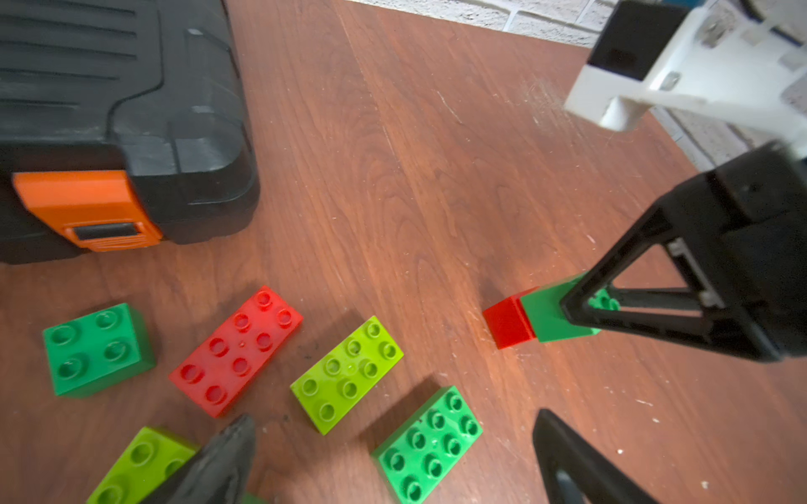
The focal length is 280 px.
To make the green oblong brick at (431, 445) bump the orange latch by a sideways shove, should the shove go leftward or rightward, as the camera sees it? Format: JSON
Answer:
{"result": "leftward"}
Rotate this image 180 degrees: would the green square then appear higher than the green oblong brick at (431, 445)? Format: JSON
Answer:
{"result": "no"}
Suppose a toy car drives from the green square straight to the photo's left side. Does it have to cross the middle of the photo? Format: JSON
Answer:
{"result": "no"}
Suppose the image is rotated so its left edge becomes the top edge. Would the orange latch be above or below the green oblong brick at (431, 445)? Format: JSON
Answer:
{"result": "above"}
